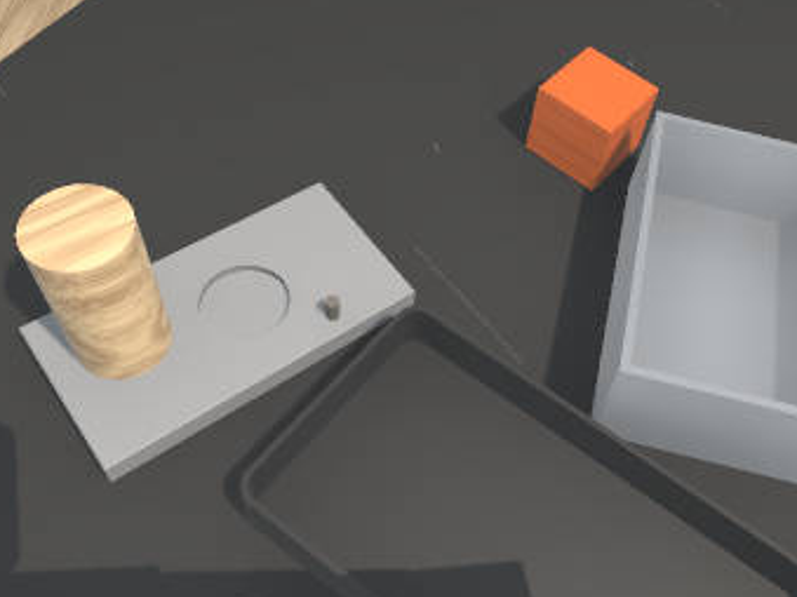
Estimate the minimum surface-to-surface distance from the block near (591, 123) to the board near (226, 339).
81 millimetres
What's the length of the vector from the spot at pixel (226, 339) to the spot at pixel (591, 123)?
149 millimetres
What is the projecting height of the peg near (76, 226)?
56 millimetres
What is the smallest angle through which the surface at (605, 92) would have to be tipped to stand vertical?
90 deg
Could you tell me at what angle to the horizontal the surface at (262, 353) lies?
0 deg
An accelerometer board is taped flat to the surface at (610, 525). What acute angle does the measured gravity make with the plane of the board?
90 deg
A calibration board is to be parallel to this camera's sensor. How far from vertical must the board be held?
56 deg
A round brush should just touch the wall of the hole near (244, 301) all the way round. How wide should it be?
29 millimetres
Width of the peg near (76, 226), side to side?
29 millimetres
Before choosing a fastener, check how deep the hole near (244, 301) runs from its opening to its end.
3 millimetres
